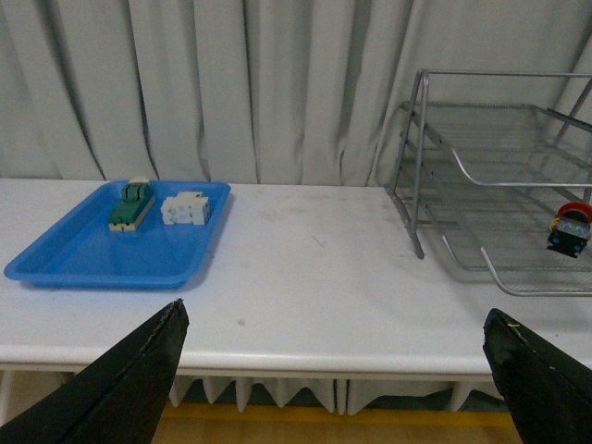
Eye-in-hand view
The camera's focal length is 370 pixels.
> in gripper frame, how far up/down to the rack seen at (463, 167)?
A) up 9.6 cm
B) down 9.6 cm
B
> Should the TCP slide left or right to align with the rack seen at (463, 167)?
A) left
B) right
B
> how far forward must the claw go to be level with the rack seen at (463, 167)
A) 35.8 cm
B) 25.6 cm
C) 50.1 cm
A
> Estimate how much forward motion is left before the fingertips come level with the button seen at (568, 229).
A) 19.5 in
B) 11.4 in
B
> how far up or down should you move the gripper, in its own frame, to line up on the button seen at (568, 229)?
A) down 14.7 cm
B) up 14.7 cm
A
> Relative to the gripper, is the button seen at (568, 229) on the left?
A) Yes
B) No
B
